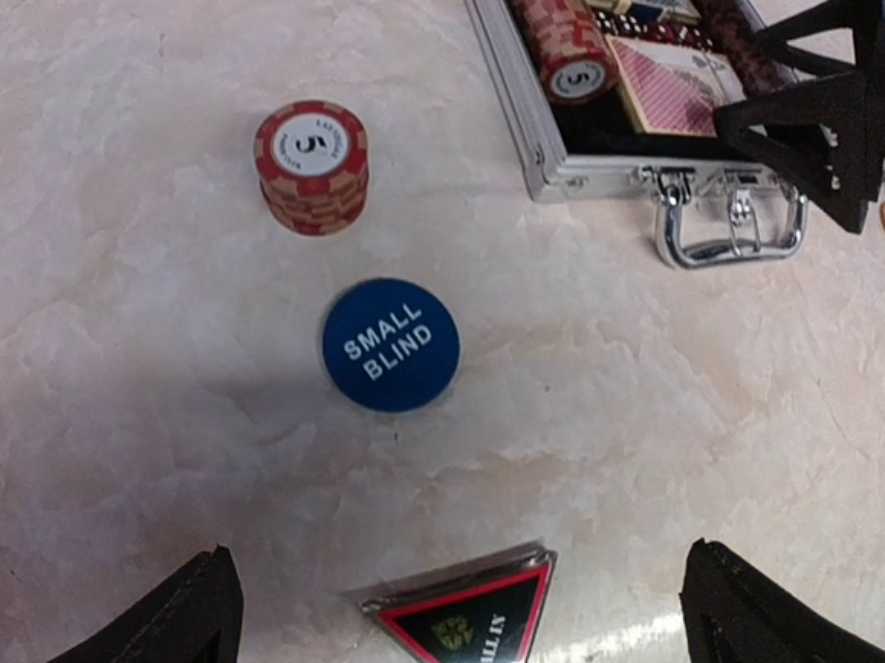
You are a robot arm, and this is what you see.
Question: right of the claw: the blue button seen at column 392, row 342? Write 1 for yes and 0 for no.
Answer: 0

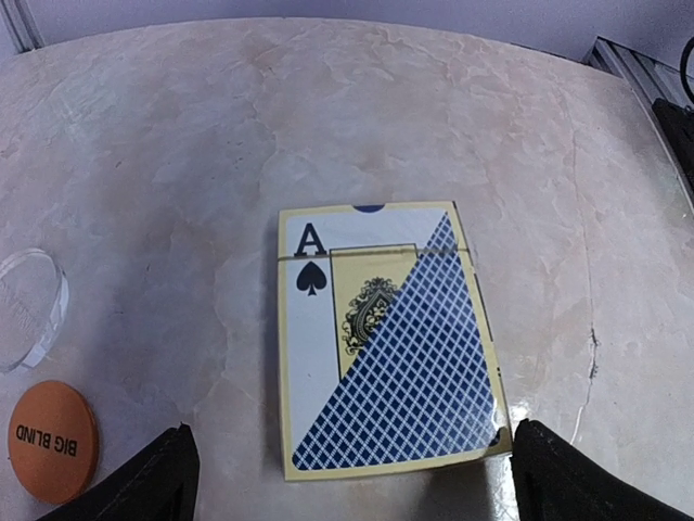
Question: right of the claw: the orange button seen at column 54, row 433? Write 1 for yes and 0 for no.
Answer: 0

